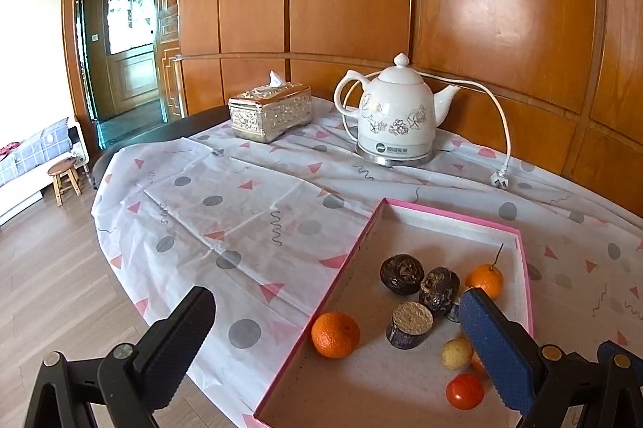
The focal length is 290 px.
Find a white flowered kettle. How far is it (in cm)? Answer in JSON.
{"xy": [396, 118], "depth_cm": 46.6}
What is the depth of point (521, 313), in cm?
22.5
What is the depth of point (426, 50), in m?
0.53
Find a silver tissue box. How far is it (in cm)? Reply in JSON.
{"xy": [270, 111], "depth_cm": 57.4}
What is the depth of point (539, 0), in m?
0.34
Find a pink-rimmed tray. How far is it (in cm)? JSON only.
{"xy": [377, 404], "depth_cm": 17.9}
